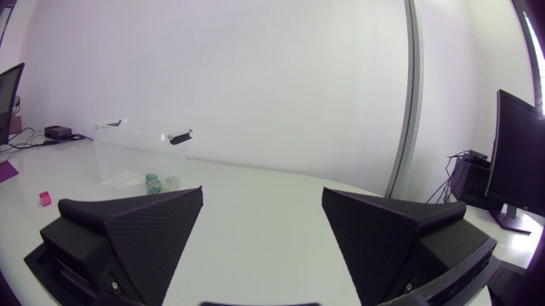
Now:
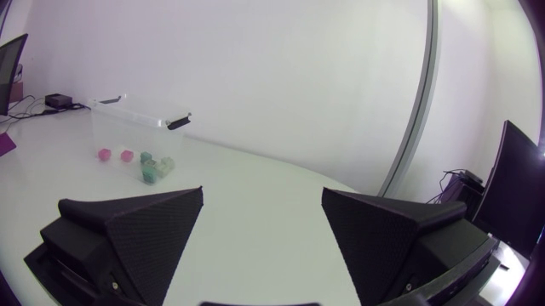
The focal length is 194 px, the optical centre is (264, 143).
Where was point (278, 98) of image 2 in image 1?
[275, 110]
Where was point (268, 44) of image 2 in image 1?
[259, 59]
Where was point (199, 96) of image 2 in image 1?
[198, 117]
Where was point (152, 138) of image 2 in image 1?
[156, 157]
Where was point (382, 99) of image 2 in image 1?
[376, 97]
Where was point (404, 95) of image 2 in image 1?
[396, 90]
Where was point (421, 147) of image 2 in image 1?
[421, 138]
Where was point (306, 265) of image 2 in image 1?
[327, 263]
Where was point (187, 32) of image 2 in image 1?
[180, 56]
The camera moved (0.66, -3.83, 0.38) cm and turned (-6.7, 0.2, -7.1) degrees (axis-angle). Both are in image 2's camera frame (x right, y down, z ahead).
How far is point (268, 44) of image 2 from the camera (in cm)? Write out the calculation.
Same point in image 1: (259, 59)
Lens distortion: too large to triangulate
Depth by eye ≈ 68.8 cm
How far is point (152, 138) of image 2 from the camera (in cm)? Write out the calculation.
Same point in image 1: (156, 157)
Lens distortion: too large to triangulate
Depth by eye ≈ 36.5 cm
